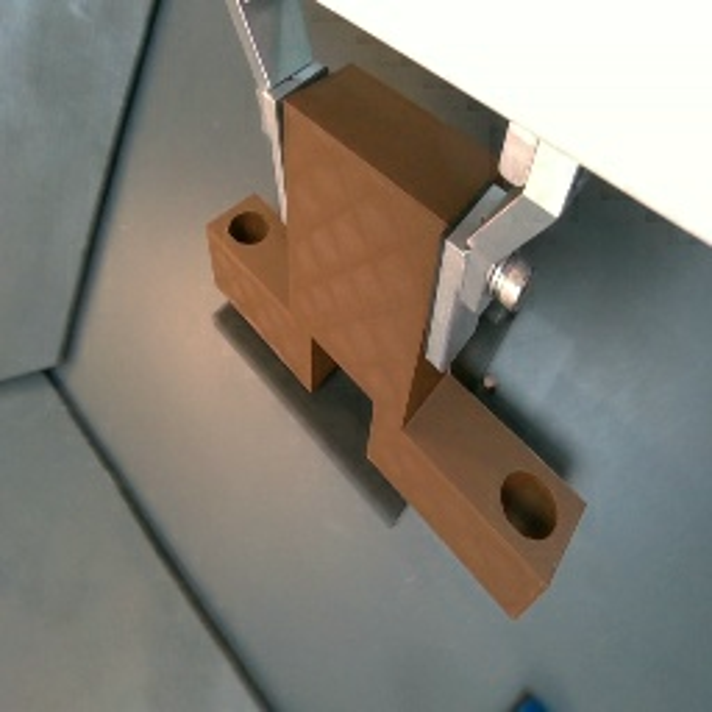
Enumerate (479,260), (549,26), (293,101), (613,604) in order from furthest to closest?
(613,604) → (293,101) → (479,260) → (549,26)

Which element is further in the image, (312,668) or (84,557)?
(84,557)

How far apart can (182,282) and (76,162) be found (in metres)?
0.101

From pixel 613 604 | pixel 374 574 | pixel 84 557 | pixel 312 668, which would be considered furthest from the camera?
pixel 84 557

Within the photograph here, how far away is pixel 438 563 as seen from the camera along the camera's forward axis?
21.6cm

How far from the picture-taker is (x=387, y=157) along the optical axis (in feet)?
0.384

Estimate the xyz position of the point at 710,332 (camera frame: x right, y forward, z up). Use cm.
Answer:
(13.7, 16.3, 0.7)

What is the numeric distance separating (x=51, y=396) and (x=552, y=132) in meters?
0.388

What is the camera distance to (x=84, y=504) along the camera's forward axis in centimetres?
31.0

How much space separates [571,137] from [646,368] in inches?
5.33

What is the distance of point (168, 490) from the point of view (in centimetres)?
30.2

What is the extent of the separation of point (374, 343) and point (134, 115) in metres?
0.248

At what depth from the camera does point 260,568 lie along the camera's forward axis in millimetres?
268

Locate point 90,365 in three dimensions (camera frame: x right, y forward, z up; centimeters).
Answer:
(-19.9, 33.3, -0.6)

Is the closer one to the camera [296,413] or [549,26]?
[549,26]

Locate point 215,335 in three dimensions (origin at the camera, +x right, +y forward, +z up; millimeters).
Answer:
(-84, 274, 10)

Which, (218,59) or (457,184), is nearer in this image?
(457,184)

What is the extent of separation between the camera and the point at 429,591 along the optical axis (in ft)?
0.718

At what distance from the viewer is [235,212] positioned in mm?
211

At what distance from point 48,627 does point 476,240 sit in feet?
1.057

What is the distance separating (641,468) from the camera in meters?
0.175

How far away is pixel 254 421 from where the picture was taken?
26.4cm

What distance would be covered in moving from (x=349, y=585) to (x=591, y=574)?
0.395 feet
